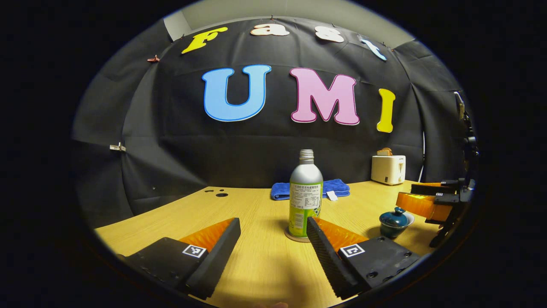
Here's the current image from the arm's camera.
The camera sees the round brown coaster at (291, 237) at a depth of 0.230 m.
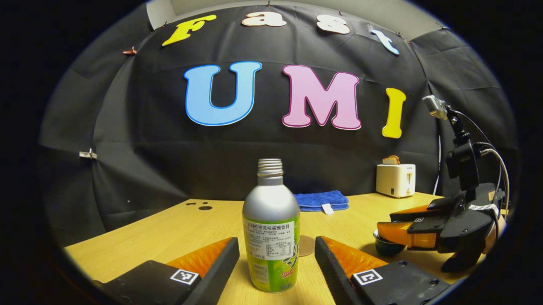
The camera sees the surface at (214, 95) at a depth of 0.593 m.
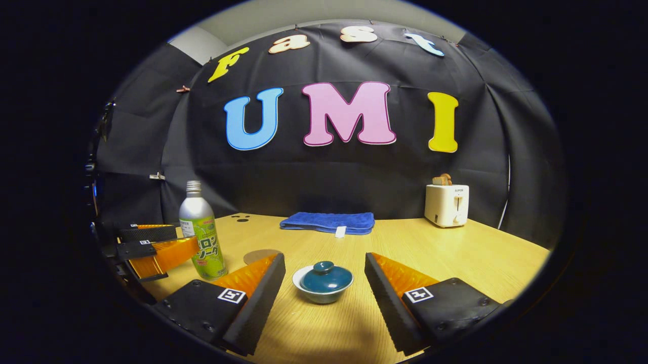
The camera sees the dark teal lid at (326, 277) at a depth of 0.177 m.
